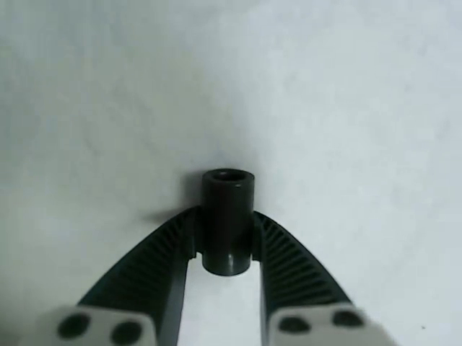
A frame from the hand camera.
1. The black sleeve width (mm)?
19 millimeters
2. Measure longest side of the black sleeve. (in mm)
41 millimeters
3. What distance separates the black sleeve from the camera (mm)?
118 millimeters
